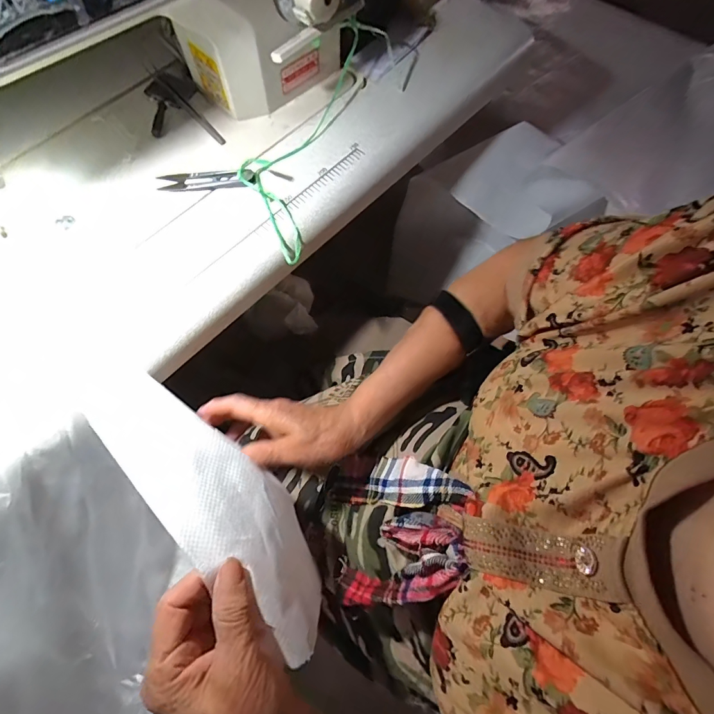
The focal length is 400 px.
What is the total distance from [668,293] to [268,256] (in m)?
0.318

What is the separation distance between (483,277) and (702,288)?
7.00 inches

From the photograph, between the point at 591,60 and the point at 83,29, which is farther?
the point at 591,60

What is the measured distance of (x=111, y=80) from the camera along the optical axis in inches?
16.90

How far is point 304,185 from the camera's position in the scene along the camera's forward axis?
41.2cm

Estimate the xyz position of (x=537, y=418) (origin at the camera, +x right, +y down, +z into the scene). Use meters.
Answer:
(0.113, 0.039, 0.250)

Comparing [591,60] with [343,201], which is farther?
[591,60]

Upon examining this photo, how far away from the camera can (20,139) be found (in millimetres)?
405

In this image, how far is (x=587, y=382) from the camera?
0.230 metres

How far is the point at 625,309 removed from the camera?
228 mm

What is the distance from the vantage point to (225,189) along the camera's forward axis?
1.330ft

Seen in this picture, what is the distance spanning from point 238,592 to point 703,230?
32.2cm

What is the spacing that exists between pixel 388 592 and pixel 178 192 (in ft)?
1.368

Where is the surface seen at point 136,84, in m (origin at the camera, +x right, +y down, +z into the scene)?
(-0.244, -0.302, 0.442)

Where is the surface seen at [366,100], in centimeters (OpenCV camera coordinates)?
(1.1, -28.4, 44.1)

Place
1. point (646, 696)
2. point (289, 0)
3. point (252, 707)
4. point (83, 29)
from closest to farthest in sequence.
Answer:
point (646, 696), point (252, 707), point (83, 29), point (289, 0)

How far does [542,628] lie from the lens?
194mm

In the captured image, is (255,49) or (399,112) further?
(399,112)

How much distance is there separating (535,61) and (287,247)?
1.838ft

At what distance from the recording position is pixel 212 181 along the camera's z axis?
0.406 meters

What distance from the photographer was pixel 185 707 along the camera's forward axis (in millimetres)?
209

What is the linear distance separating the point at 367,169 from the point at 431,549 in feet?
1.200

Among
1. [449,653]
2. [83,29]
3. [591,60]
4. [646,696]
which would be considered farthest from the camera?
[591,60]
